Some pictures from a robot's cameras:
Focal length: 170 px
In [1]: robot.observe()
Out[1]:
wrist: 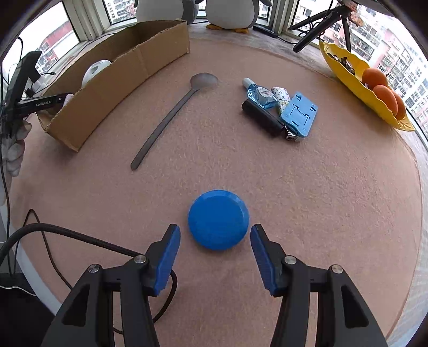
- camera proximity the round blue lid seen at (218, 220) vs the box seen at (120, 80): the round blue lid
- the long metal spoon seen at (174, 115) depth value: 17.5 centimetres
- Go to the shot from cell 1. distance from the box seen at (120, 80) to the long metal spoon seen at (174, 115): 9.6 centimetres
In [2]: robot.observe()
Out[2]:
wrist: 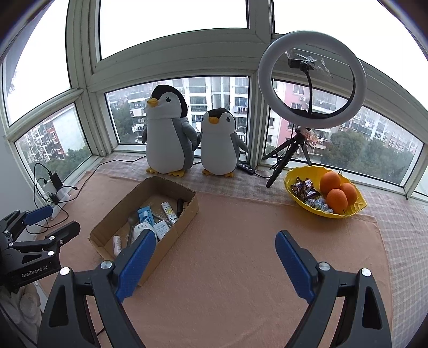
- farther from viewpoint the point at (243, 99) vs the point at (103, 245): the point at (243, 99)
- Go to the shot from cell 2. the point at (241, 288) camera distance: 28.6 centimetres
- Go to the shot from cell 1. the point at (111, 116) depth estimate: 18.0 centimetres
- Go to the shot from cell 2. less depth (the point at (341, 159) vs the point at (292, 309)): the point at (292, 309)
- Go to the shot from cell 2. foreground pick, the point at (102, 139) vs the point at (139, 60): the point at (139, 60)
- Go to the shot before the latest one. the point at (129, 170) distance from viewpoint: 15.7 centimetres
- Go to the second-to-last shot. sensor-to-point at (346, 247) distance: 13.2 centimetres
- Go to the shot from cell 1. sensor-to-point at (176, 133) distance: 16.9 centimetres
